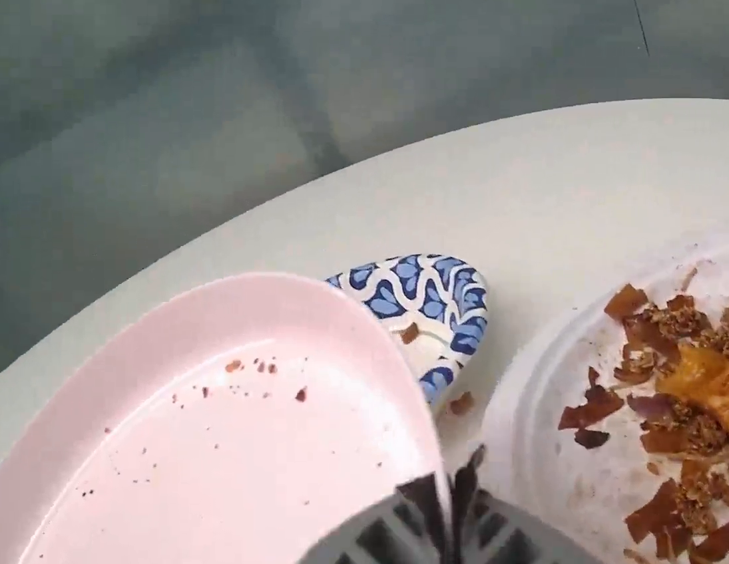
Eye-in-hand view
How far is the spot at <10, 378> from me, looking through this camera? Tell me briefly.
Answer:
The spot at <10, 378> lies at roughly 68.0 cm from the camera.
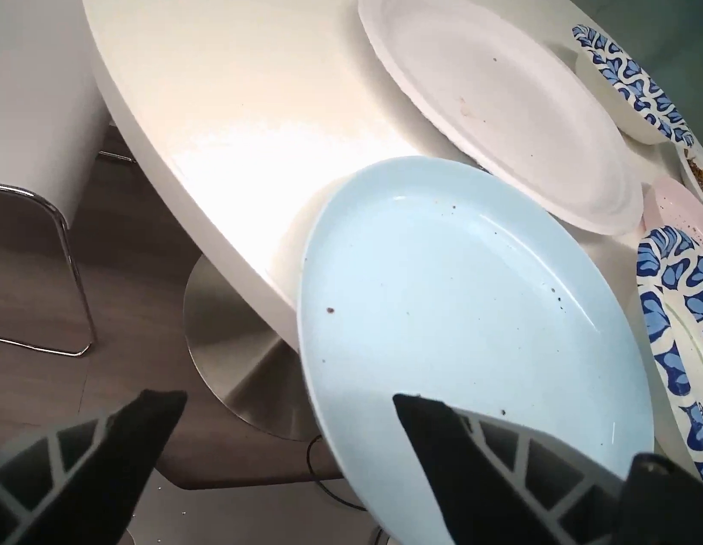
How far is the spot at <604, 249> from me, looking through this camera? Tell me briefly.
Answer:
The spot at <604, 249> lies at roughly 28.6 cm from the camera.
